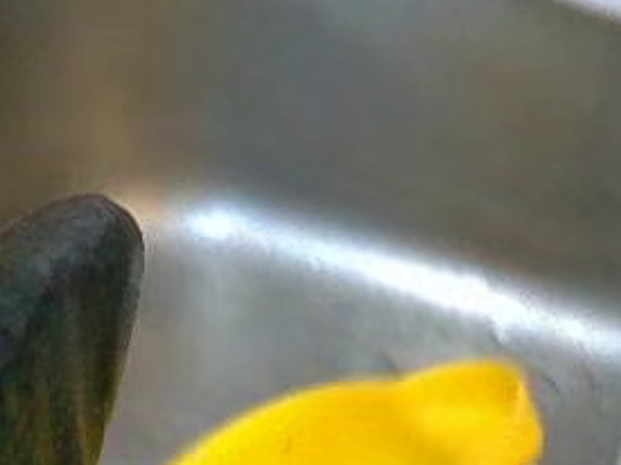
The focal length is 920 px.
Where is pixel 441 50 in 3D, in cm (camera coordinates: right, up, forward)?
(4.3, 6.1, 29.7)

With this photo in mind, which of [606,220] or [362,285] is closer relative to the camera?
[606,220]

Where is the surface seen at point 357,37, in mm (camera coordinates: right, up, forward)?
(16, 67, 305)

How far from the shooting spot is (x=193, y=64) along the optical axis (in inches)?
12.72

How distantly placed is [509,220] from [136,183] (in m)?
0.140

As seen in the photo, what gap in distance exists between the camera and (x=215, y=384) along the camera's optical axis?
330 millimetres

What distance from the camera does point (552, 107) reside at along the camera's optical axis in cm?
29.4

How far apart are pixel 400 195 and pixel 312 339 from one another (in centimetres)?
6.4

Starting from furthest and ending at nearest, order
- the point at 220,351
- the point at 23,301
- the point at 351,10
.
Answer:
the point at 220,351 → the point at 351,10 → the point at 23,301

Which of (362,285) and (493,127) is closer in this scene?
(493,127)

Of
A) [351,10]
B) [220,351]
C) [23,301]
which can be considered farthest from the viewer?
[220,351]

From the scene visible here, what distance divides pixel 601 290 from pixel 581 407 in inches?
1.73

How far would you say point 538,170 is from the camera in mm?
311

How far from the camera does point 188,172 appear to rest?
0.349 meters

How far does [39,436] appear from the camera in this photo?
0.244ft

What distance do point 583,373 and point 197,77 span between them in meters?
0.180

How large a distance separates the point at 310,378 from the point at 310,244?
5.2 centimetres

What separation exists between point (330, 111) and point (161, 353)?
0.108m

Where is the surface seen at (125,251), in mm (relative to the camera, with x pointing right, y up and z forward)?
(-20, -2, 97)

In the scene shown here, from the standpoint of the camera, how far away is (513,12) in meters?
0.280

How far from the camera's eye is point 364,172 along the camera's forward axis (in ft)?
1.105

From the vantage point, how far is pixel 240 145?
342 mm
